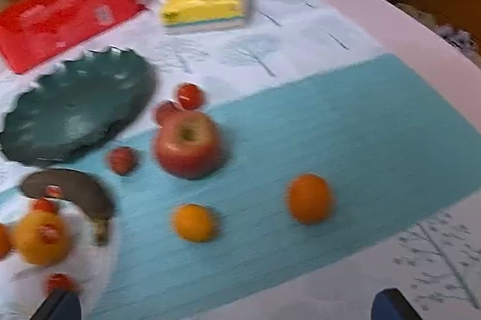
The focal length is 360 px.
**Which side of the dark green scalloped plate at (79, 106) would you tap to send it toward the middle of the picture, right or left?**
left

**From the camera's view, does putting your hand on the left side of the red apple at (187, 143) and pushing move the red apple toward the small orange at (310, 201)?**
yes

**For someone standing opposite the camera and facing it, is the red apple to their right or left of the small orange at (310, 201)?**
right

